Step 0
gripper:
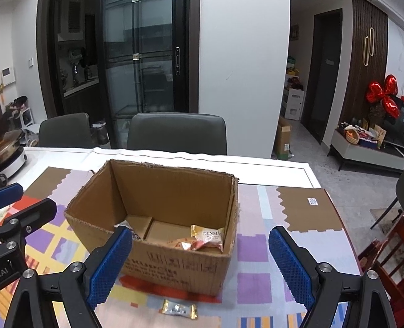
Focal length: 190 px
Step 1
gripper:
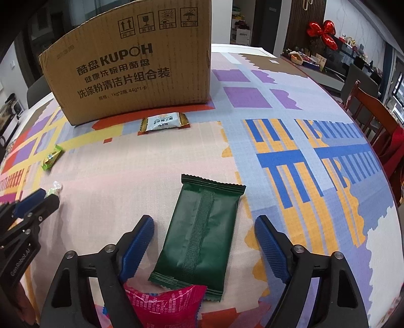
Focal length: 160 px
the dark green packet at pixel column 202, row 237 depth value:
10 centimetres.
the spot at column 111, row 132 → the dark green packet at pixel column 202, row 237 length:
17 centimetres.
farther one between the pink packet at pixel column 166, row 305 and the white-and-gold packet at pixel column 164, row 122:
The white-and-gold packet.
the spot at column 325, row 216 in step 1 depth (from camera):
12 centimetres.
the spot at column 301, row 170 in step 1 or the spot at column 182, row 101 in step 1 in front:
The spot at column 301, row 170 in step 1.
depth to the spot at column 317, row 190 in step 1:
13 centimetres.
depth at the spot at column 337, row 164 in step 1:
15 centimetres.
